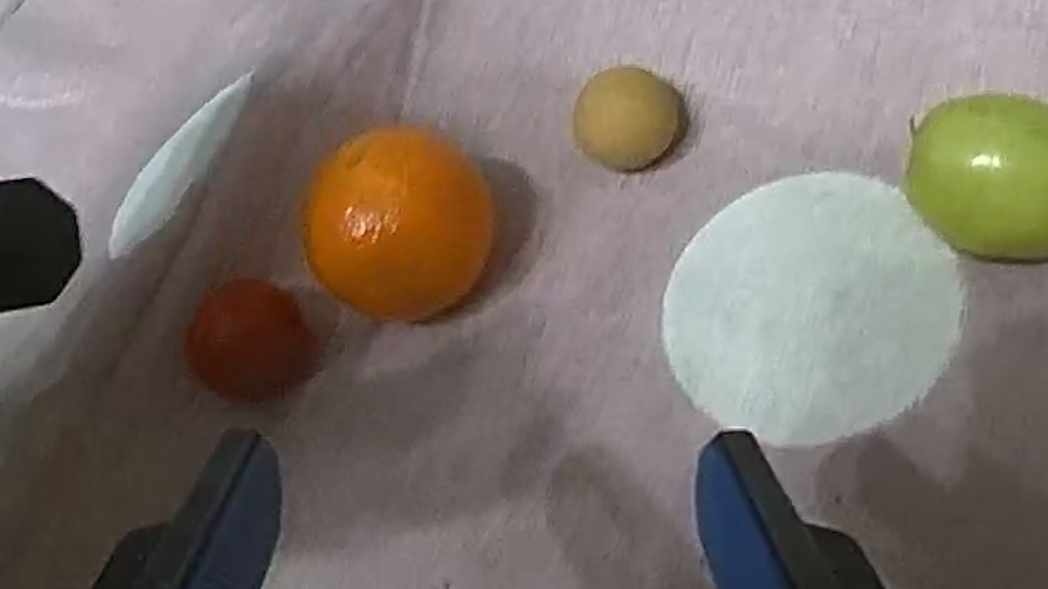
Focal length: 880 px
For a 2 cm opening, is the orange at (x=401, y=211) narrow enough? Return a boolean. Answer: false
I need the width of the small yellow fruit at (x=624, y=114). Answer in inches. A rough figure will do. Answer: 1 in
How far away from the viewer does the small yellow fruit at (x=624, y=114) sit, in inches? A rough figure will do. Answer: 8 in
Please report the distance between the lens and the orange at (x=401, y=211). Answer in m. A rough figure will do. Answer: 0.19 m
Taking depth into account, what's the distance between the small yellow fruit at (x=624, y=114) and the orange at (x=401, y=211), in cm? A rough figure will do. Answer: 6 cm
